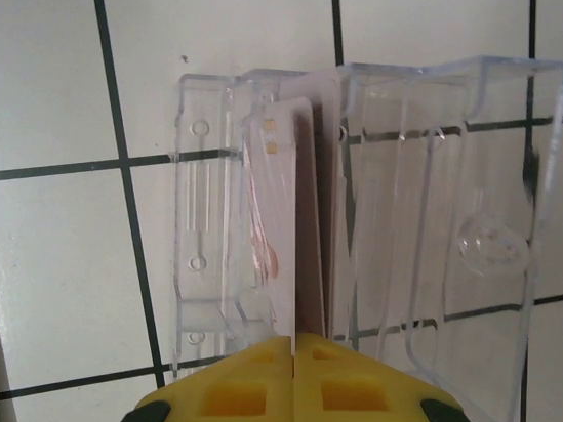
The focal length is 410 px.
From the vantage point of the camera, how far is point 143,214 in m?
0.18

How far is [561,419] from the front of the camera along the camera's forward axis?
244 mm

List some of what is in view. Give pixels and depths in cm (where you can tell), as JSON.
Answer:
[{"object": "pale pinkish card", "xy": [288, 223], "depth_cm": 8.3}, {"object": "clear tray", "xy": [447, 213]}]

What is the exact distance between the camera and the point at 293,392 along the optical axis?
0.213ft

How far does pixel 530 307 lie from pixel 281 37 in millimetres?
198

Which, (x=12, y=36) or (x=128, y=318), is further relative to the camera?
(x=128, y=318)

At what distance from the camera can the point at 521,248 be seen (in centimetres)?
21.8

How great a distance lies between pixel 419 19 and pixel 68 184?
0.17 m

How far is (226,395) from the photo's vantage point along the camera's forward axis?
0.235 feet

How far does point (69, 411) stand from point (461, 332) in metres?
0.20

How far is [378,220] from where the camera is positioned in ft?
0.66

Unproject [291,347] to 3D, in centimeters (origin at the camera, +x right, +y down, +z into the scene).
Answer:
(0.2, 2.7, 8.1)

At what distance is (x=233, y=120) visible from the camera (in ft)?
0.59

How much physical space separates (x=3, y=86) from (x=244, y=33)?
101mm

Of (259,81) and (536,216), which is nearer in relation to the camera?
(259,81)

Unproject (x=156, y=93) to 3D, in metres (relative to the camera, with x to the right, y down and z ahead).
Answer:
(-0.054, -0.050, 0.173)

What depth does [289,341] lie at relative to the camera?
0.09m

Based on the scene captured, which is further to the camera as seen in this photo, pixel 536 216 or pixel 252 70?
pixel 536 216
